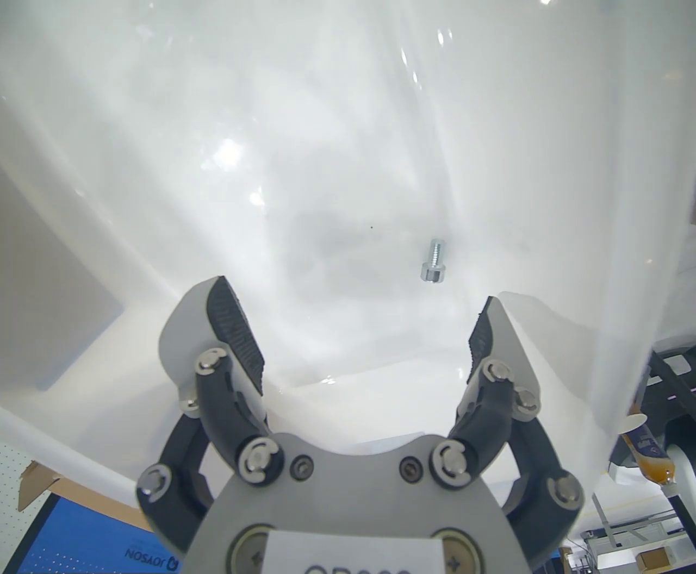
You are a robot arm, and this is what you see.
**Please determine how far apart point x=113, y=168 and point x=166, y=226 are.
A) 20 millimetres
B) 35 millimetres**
B

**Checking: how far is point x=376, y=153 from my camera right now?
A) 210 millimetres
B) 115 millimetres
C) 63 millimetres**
B

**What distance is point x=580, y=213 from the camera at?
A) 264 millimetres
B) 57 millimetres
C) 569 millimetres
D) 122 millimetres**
D

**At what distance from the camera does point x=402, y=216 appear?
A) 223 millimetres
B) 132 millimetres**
B

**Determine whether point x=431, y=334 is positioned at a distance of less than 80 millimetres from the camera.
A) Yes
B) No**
B

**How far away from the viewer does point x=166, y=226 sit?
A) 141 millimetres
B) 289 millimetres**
A

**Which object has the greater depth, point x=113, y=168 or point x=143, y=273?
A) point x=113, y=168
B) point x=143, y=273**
B

